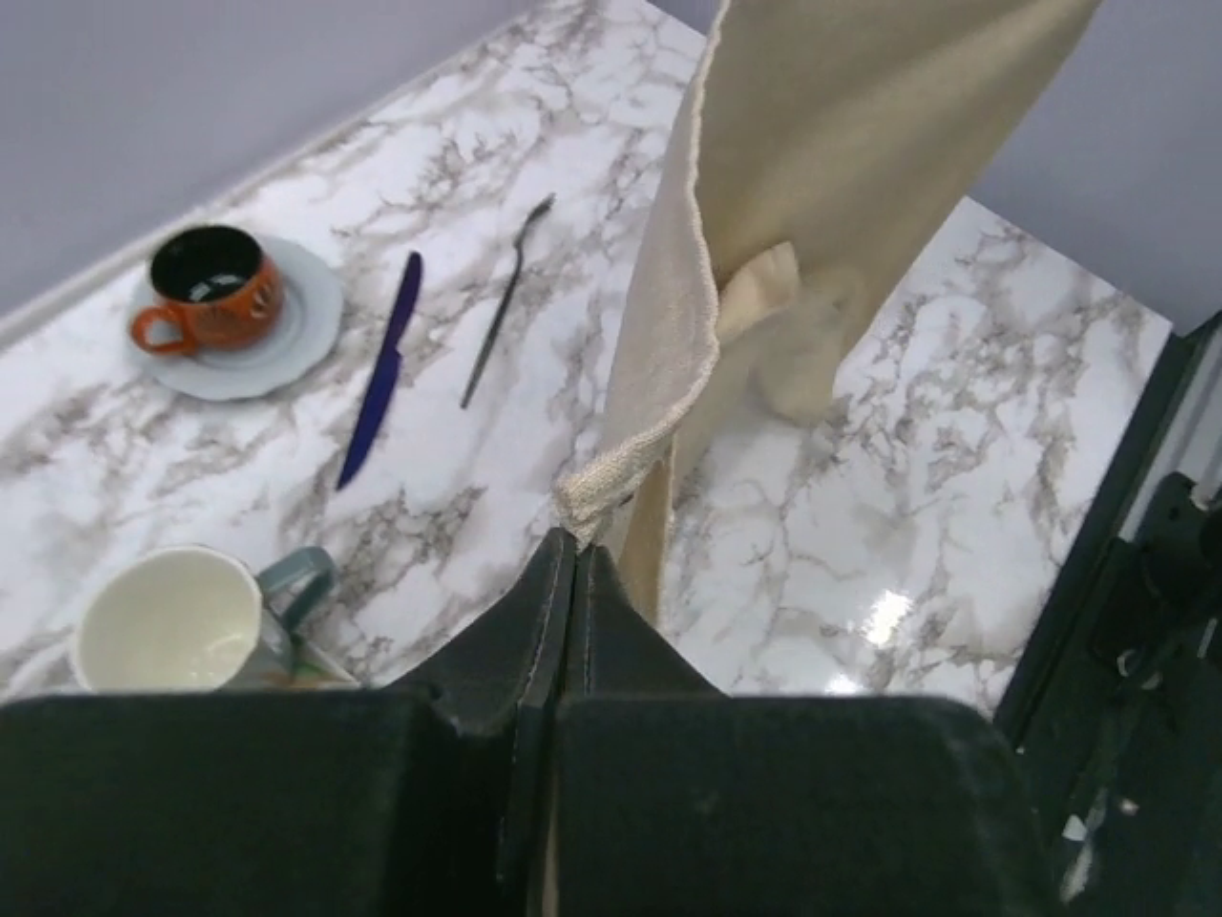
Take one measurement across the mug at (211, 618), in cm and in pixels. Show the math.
True span ≈ 10.9 cm
Edge pixels: (83, 618), (304, 618)
Span in pixels = 304 − 83 = 221 px
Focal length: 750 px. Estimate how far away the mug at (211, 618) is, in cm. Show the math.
Depth = focal length × true span / span in pixels = 750 × 10.9 / 221 = 37.0 cm
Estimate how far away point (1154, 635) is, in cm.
55.0
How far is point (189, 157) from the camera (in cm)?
57.8
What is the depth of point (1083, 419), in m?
0.64
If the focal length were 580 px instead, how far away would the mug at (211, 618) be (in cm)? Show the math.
Depth = focal length × true span / span in pixels = 580 × 10.9 / 221 = 28.6 cm
